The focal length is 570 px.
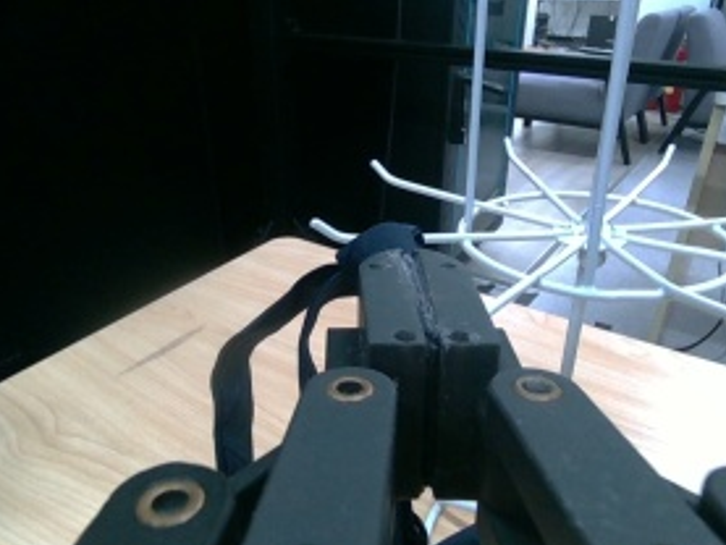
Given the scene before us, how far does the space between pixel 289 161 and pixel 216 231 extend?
0.270 metres

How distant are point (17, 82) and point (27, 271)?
349 millimetres

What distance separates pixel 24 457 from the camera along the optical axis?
0.386 meters

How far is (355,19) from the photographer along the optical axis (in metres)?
1.345

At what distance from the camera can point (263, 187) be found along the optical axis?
157.9cm

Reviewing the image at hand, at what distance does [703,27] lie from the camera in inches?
124.82

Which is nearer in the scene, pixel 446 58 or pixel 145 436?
pixel 145 436

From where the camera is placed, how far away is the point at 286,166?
4.986 ft

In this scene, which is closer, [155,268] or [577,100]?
[155,268]

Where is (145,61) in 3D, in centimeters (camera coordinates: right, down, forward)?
(-45.7, -44.4, 119.0)

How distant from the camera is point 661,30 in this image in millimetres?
3100

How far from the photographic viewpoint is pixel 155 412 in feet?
1.388

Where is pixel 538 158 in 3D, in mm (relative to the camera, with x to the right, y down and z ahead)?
(979, -636, 3168)

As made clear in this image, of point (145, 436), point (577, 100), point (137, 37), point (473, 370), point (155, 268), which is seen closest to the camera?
point (473, 370)

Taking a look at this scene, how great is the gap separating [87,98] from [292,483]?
123.1 cm

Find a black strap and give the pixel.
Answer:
(234, 373)

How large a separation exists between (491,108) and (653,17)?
198.0 cm

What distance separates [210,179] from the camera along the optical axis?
142.7 centimetres
